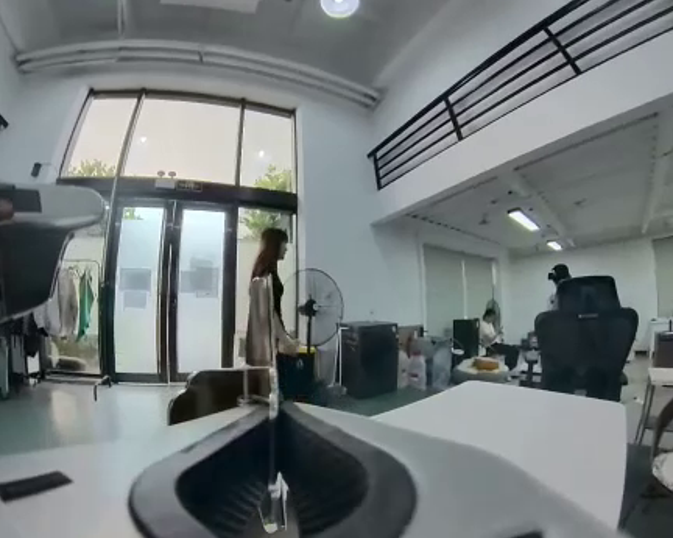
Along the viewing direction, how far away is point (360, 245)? 3.686 metres
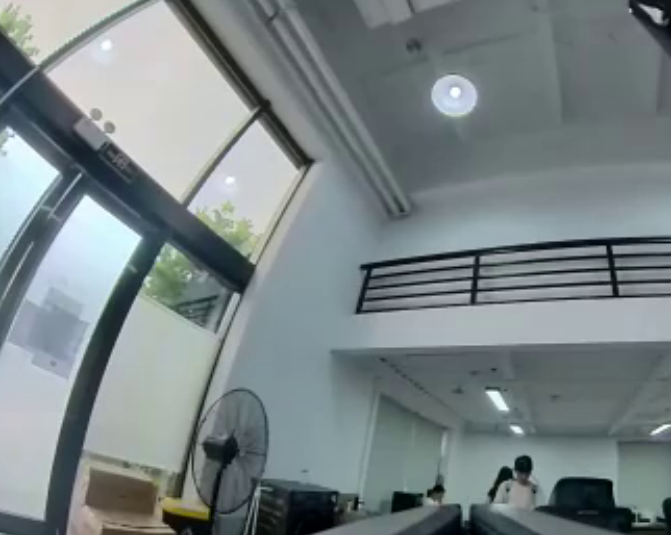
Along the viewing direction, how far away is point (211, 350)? 3.057 metres
